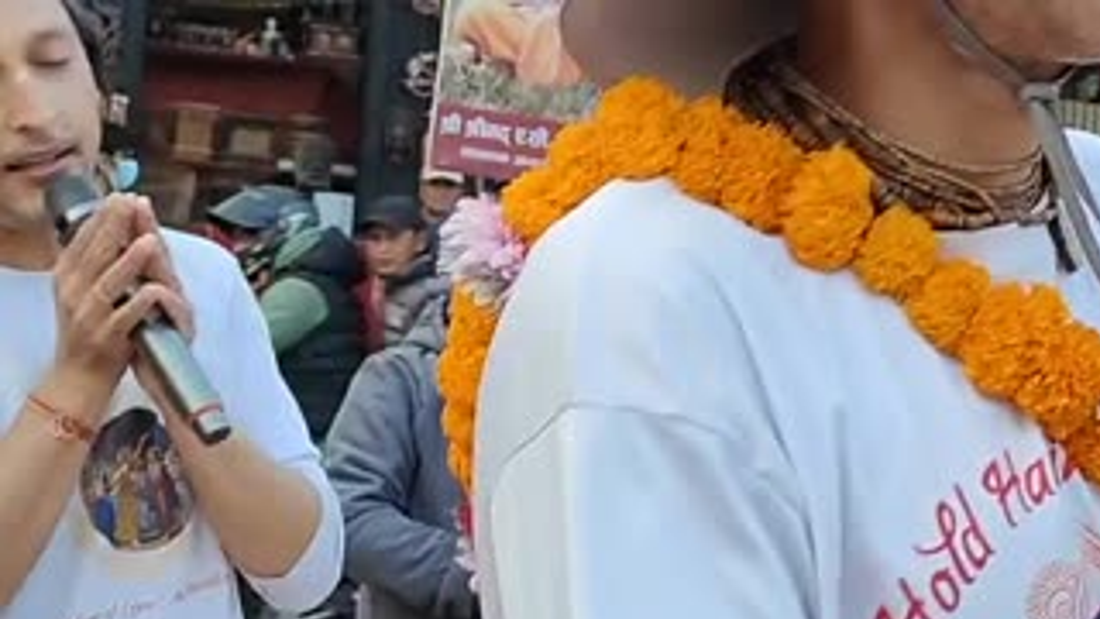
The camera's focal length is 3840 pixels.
how long is the black microphone at (152,328) actually, not in the image
=> Best guess, 21 cm.
The black microphone at (152,328) or the marigold garland at (902,273), farther from camera?
=> The black microphone.
